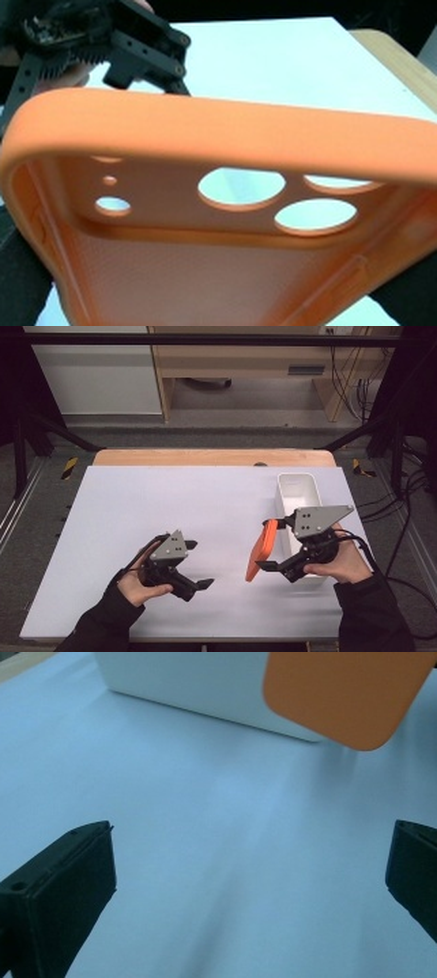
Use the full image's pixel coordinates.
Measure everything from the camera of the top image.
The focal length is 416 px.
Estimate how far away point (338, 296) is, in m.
0.095
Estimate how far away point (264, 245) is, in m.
0.084
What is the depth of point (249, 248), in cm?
8.5
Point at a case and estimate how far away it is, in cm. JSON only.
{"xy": [226, 250], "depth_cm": 8.6}
